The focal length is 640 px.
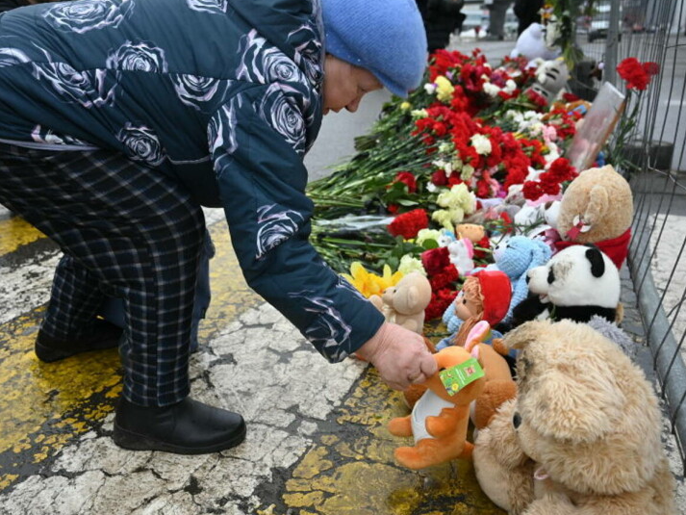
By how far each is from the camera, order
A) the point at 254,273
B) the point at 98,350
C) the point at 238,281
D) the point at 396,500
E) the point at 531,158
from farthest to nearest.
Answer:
the point at 531,158
the point at 238,281
the point at 98,350
the point at 396,500
the point at 254,273

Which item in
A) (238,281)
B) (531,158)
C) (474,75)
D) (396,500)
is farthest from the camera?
(474,75)

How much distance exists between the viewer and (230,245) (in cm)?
362

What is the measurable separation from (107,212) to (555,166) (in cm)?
222

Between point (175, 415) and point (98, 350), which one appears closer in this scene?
point (175, 415)

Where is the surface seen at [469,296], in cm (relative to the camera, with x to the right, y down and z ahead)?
(41, 13, 214)

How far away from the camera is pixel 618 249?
7.85 ft

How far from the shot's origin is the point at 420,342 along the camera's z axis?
1.55m

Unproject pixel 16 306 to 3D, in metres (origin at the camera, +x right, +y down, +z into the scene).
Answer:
(-1.47, 0.22, 2.78)

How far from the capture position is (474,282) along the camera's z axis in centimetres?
217

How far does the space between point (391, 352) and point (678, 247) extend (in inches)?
106

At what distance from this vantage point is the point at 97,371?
231 centimetres

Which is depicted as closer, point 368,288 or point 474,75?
point 368,288

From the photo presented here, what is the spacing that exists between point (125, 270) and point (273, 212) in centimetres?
57

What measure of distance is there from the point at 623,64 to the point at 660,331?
1.53m

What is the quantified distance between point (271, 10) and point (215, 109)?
0.26 metres

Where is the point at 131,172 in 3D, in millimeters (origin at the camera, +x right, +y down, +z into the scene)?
(-528, -211, 1551)

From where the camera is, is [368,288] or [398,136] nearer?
[368,288]

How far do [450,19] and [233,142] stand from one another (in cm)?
930

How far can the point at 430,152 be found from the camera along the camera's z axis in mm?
3949

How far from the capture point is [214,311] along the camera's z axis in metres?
2.78

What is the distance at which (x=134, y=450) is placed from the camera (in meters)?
1.90

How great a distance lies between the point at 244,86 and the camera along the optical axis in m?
1.37
